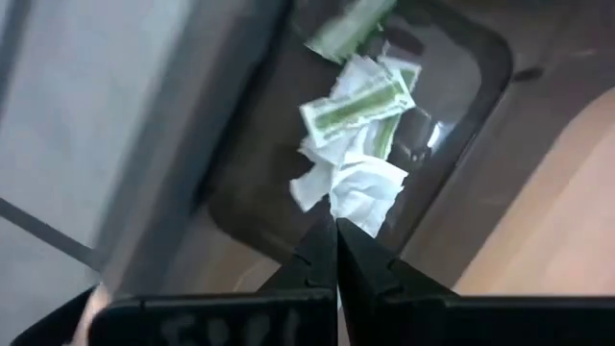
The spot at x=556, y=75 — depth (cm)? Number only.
17.9
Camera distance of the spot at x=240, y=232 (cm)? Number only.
21.7
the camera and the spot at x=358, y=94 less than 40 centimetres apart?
Yes
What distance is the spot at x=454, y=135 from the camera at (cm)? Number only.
19.1
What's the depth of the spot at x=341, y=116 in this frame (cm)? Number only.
17.9
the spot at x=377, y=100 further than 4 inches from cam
Yes
